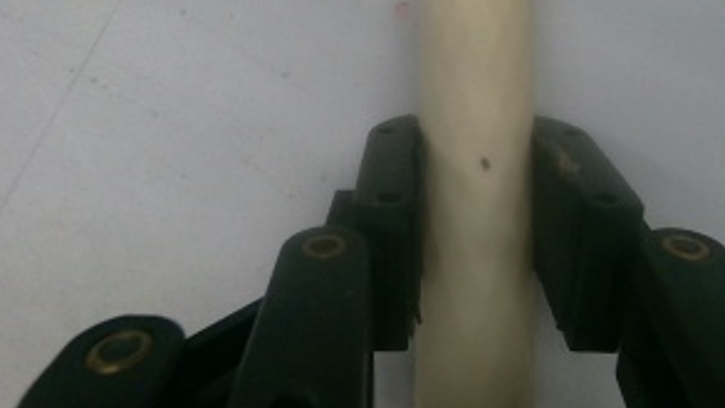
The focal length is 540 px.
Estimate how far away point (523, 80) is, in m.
0.09
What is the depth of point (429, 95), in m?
0.09
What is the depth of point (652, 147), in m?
0.12
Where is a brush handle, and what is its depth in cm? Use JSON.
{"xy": [476, 149], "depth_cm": 8.6}
